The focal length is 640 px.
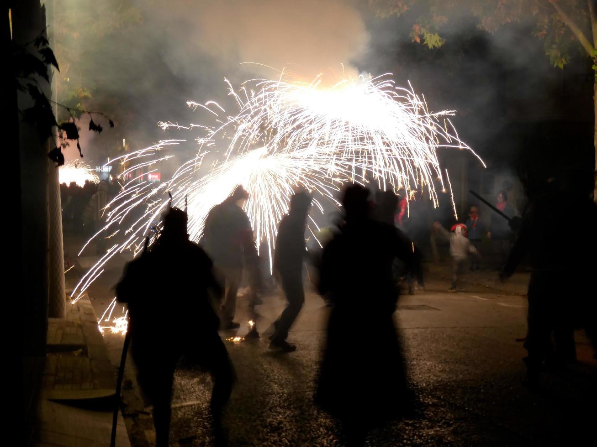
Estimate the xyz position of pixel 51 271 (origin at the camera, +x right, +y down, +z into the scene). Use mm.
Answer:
(-3197, 617, 8251)

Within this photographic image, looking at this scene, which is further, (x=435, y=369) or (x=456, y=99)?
(x=456, y=99)

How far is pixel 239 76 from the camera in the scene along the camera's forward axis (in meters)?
16.3

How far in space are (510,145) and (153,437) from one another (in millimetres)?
17924

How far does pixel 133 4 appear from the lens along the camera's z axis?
15466 millimetres

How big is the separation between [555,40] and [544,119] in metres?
7.34

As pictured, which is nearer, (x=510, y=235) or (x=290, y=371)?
(x=290, y=371)

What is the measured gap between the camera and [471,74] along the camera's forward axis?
19.8m

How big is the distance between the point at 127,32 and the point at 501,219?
439 inches

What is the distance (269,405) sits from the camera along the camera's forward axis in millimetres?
5288

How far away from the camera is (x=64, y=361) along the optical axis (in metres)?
6.51

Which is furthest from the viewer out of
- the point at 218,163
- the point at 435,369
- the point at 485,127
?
the point at 485,127

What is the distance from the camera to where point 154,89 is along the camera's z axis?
2294 centimetres

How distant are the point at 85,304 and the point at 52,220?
2147mm

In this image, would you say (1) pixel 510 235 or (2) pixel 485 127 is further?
(2) pixel 485 127

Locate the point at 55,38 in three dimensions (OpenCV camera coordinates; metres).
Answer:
(-3.06, -2.33, 8.02)

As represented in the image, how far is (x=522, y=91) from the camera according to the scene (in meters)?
19.7

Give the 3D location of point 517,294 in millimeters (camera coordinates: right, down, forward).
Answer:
(3956, 1282, 11550)

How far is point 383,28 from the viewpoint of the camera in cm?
1873

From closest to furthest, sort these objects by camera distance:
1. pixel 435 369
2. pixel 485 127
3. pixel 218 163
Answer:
pixel 435 369
pixel 218 163
pixel 485 127

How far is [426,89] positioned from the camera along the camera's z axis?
1947 centimetres

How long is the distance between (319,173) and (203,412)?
7.17 metres

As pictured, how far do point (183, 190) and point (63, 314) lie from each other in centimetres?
343
